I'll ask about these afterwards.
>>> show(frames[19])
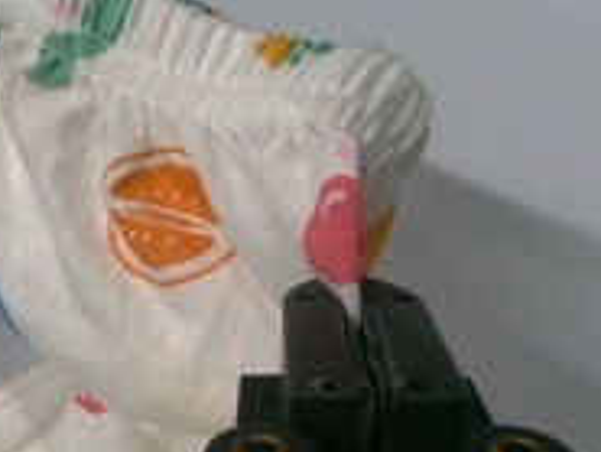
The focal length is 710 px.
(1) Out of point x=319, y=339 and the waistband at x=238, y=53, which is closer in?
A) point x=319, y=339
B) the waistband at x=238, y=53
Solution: A
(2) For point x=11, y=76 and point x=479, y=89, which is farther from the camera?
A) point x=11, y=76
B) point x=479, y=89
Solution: B
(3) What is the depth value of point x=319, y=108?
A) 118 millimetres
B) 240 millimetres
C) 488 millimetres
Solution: A
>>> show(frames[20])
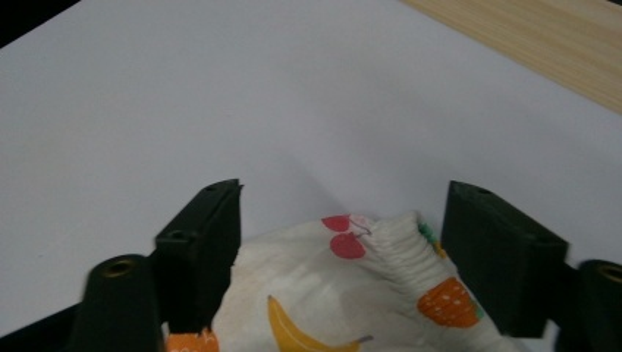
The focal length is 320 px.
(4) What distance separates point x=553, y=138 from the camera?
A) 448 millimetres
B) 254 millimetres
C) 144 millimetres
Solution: C
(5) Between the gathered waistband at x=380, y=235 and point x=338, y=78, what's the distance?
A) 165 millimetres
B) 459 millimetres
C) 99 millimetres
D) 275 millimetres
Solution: C
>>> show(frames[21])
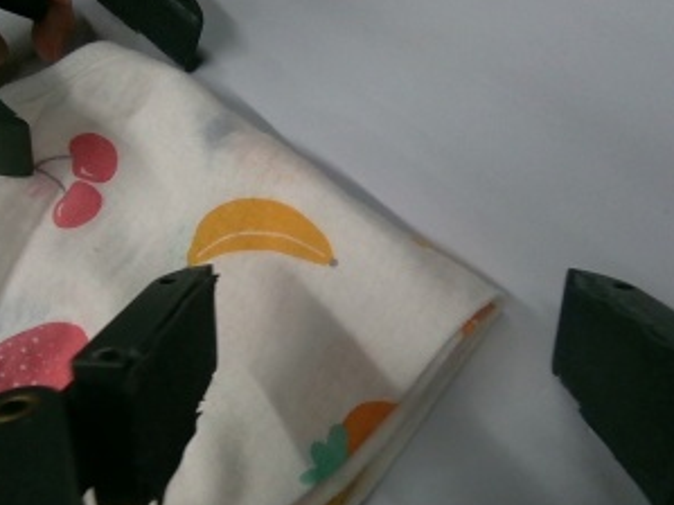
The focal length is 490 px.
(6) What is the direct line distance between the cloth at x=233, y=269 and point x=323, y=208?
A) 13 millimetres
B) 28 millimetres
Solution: B
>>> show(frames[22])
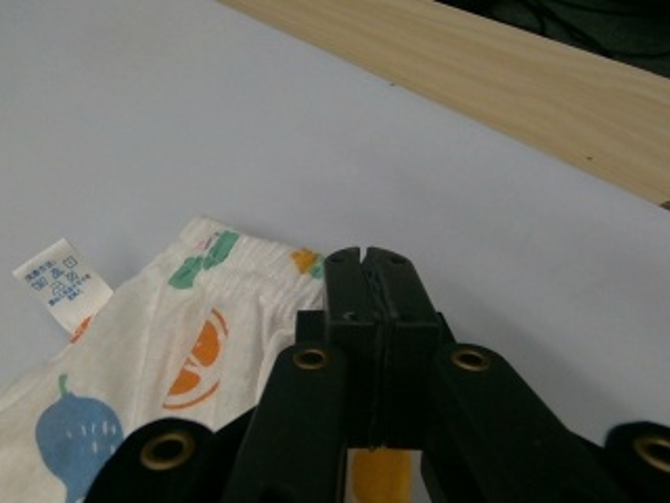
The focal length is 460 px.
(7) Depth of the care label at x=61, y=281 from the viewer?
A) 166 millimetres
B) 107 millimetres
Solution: A
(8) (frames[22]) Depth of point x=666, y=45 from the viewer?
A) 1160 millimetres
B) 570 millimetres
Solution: A
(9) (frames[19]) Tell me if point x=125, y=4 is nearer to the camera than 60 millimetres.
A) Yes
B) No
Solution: B
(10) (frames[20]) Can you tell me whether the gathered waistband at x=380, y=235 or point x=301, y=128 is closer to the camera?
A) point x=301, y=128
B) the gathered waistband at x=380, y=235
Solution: B
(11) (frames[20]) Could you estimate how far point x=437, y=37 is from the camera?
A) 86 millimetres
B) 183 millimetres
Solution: B
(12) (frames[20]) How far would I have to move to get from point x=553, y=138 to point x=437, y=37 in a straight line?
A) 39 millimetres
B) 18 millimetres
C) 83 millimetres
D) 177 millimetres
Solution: C
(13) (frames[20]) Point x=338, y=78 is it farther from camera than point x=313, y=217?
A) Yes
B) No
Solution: A
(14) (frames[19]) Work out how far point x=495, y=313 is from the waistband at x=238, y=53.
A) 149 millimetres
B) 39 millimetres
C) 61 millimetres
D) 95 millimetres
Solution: D
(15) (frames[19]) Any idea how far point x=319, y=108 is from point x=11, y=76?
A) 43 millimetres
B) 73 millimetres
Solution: B
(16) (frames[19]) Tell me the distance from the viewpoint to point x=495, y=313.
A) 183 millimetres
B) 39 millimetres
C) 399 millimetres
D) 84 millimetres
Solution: A
